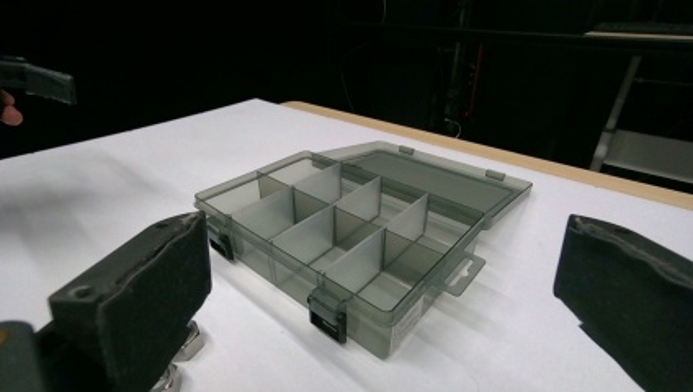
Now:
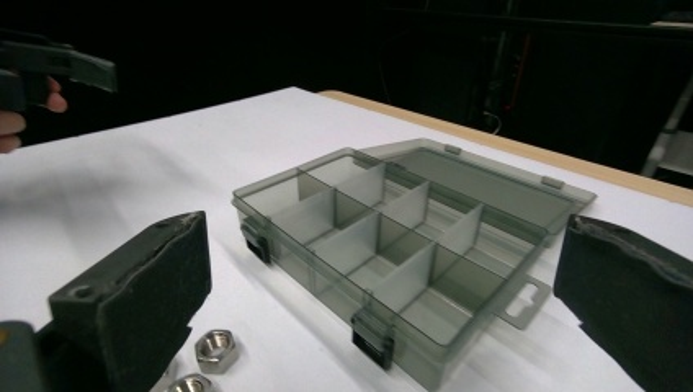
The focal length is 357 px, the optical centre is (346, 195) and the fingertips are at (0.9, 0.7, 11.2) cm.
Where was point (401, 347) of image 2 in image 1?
[353, 321]
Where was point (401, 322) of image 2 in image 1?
[350, 295]
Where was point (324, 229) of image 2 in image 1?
[285, 225]
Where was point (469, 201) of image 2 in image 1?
[418, 193]
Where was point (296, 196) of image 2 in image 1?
[257, 196]
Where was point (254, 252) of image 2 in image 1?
[216, 249]
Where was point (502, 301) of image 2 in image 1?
[442, 274]
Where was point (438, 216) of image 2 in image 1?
[392, 209]
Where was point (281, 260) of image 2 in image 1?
[244, 256]
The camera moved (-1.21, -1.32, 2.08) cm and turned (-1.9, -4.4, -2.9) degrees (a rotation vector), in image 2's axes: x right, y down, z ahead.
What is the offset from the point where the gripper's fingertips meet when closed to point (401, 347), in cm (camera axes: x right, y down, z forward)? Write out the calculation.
In image 1: (353, 321)
Lens distortion: small
Corrected for the turn = (353, 321) rotated by (1.9, 4.4, 2.9) degrees = (374, 309)
Disparity in y = 309 - 347 = -38 px
Pixels from centre = 309 - 195 = 114 px
Depth = (focal length · move down - pixels from centre · move ahead) / disparity = (357 · (-1.32) - 114 · 2.08) / (-38) = (-471.24 - 237.12) / (-38) = -708.36 / (-38) = 18.6 cm
Right of the camera = (x - centre x) · depth / focal length = (401 - 346) · 18.6 / 357 = 2.9 cm
Down from the camera = (y - centre y) · depth / focal length = (347 - 195) · 18.6 / 357 = 7.9 cm
Offset = (right, down, depth) - fingertips = (2.9, 7.9, 18.6) - (0.9, 0.7, 11.2) = (2.0, 7.2, 7.4) cm
Would the fingertips close on that exact spot? no
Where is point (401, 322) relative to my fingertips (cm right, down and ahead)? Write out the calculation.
In image 1: (350, 295)
Lens distortion: small
Corrected for the turn = (350, 295) rotated by (1.9, 4.4, 2.9) degrees = (373, 283)
Disparity in y = 283 - 322 = -39 px
Pixels from centre = 283 - 195 = 88 px
Depth = (focal length · move down - pixels from centre · move ahead) / disparity = (357 · (-1.32) - 88 · 2.08) / (-39) = (-471.24 - 183.04) / (-39) = -654.28 / (-39) = 16.8 cm
Right of the camera = (x - centre x) · depth / focal length = (401 - 346) · 16.8 / 357 = 2.6 cm
Down from the camera = (y - centre y) · depth / focal length = (322 - 195) · 16.8 / 357 = 6.0 cm
Offset = (right, down, depth) - fingertips = (2.6, 6.0, 16.8) - (0.9, 0.7, 11.2) = (1.7, 5.3, 5.6) cm
Would the fingertips close on that exact spot? no
